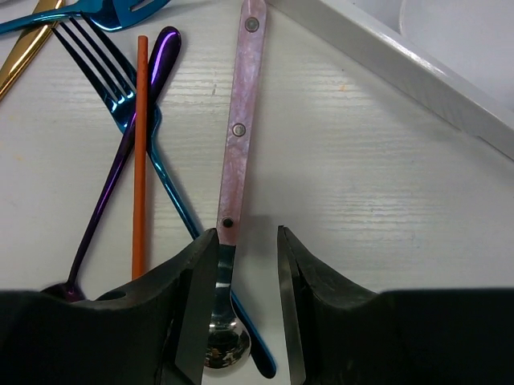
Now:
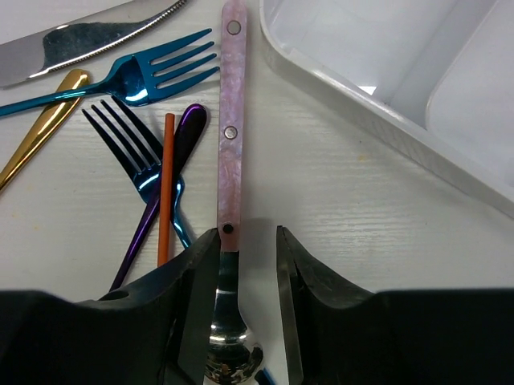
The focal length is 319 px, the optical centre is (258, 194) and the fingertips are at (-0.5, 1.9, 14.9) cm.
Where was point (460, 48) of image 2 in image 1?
out of view
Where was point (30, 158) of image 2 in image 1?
[9, 87]
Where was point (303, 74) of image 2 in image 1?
out of view
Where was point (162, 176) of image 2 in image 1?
[136, 103]
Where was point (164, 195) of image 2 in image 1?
[139, 126]
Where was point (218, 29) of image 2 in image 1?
out of view
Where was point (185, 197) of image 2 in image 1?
[161, 128]
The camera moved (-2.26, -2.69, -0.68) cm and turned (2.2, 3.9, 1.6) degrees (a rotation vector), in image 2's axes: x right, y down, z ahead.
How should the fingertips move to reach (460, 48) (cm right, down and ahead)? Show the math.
In image 1: out of view, so can't triangulate
Depth by eye ≈ 14.4 cm
Right of the camera ≈ 9.3 cm
Down from the camera ≈ -6.7 cm
Offset = (right, down, depth) - fingertips = (9.3, -6.7, 14.4) - (-0.5, 1.9, 14.9) = (9.8, -8.6, -0.5) cm
Is that point where the fingertips would close? no
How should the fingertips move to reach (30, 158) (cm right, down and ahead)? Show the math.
In image 1: (9, 87)
Lens distortion: small
With the camera's turn undone = (9, 87) rotated by (-2.2, -3.9, -1.6) degrees = (-28, 102)
Shift in x = -28 - 30 = -58 px
Pixels from centre = -28 - 258 = -286 px
Depth = (focal length × move right - pixels from centre × move ahead) / shift = (319 × (-2.26) - (-286) × (-0.68)) / (-58) = (-720.94 - 194.48) / (-58) = -915.42 / (-58) = 15.8 cm
Right of the camera ≈ -11.5 cm
Down from the camera ≈ -1.8 cm
Offset = (right, down, depth) - fingertips = (-11.5, -1.8, 15.8) - (-0.5, 1.9, 14.9) = (-11.0, -3.7, 0.9) cm
Is that point where the fingertips would close? no
